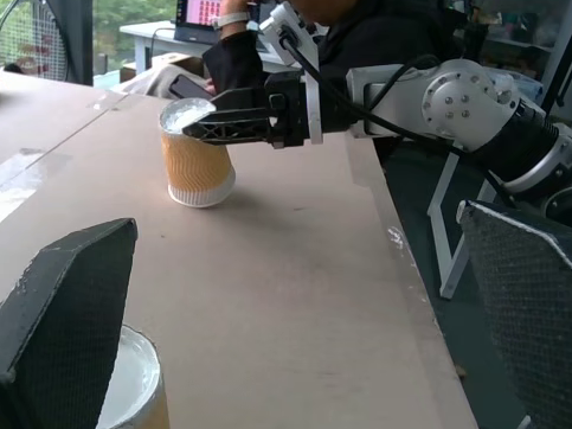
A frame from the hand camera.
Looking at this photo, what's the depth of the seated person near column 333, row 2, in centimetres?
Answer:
Maybe 83.7cm.
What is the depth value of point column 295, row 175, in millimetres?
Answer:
Its depth is about 551mm.
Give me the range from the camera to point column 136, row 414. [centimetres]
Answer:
14.9cm from the camera.
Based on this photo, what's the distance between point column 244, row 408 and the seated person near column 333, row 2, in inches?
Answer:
Approximately 30.2in.
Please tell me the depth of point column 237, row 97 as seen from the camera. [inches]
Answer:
It's 15.2in away.
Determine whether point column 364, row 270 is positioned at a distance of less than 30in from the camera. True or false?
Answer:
True
